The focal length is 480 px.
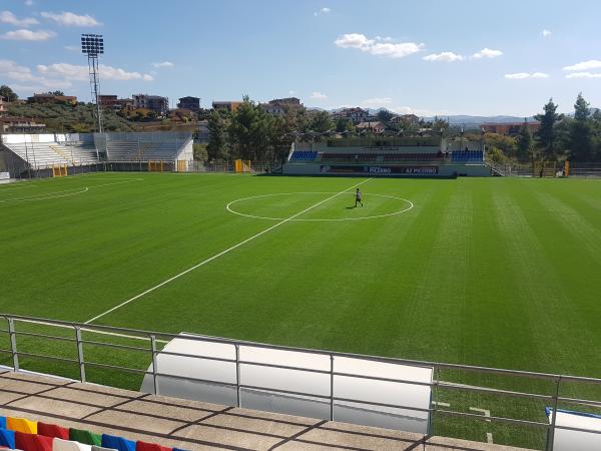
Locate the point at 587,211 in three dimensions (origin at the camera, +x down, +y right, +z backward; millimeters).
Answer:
(-833, 17671, -29297)

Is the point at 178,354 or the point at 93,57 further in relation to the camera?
the point at 93,57

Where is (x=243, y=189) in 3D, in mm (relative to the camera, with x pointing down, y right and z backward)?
(-3216, -5118, -43031)

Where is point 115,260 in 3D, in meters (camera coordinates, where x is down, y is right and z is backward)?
(1.42, -7.57, -19.48)

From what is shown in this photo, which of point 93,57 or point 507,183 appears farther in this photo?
point 93,57

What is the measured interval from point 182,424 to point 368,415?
2702mm

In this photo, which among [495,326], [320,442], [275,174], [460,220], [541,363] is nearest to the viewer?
[320,442]

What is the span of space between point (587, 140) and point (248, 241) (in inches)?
2823

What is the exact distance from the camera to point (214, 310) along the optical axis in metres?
14.0

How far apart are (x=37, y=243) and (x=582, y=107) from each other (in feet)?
276

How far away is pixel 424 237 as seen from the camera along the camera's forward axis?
2281cm

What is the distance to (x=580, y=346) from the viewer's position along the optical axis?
1146 cm

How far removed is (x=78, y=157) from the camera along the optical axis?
68062 mm

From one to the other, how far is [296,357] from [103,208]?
2845 cm

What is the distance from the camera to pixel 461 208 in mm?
30844

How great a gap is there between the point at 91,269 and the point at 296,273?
7.92 metres

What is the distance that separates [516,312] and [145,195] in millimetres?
32730

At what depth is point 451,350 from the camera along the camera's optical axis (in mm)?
11375

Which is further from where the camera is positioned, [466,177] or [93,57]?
[93,57]

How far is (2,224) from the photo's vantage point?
27422 millimetres

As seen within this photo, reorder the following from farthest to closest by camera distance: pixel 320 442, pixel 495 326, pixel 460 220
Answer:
pixel 460 220
pixel 495 326
pixel 320 442

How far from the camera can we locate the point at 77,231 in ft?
83.0

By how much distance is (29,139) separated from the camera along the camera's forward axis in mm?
64188
